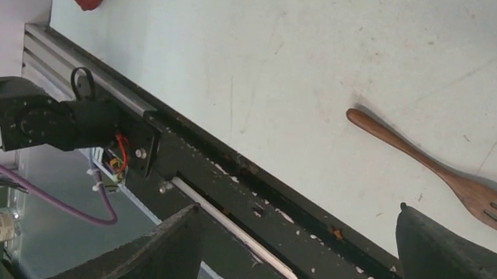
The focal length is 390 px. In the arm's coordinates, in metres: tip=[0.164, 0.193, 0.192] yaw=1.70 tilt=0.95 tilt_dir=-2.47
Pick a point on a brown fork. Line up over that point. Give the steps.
Brown fork: at (485, 203)
Spot straight below the gripper: (441, 166)
Gap right in the picture: about 0.032 m
Gap up in the picture: about -0.023 m
Picture right, in the arm's axes = (cos(yaw), sin(yaw)) = (cos(1.70), sin(1.70)) = (-0.129, 0.992)
Picture up, in the arm's axes = (-sin(yaw), cos(yaw)) = (-0.992, -0.129)
Move = gap right * picture right + gap up * picture up = 0.032 * (-0.129, 0.992) + (-0.023) * (-0.992, -0.129) = (0.019, 0.035) m
Goal = tip + move = (0.164, 0.193) + (0.019, 0.035) = (0.183, 0.228) m
Distance to move = sqrt(0.019^2 + 0.035^2) = 0.040 m
Lined up already (within 0.02 m)? 0.040 >= 0.02, so no
